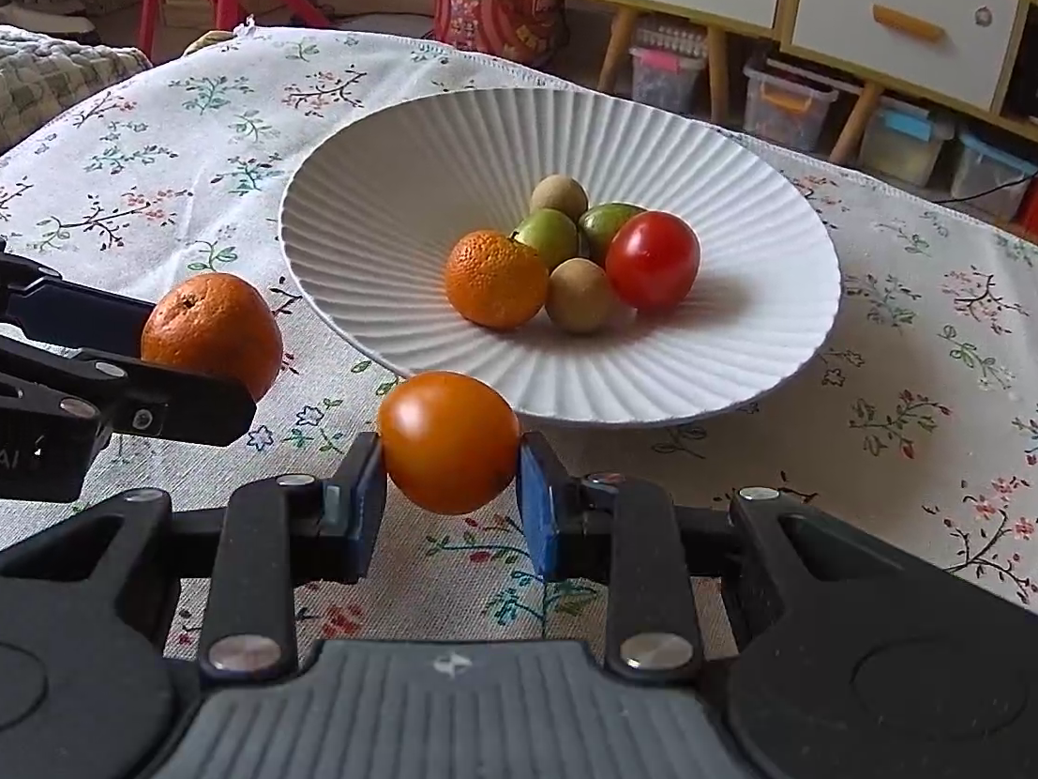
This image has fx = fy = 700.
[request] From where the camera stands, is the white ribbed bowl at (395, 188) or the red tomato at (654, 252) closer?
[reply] The red tomato
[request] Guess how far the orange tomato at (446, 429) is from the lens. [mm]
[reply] ~131 millimeters
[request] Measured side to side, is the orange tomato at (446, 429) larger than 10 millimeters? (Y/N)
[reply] Y
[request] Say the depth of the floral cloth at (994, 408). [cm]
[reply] ~22.1 centimeters
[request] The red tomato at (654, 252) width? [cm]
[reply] ~3.2 centimeters
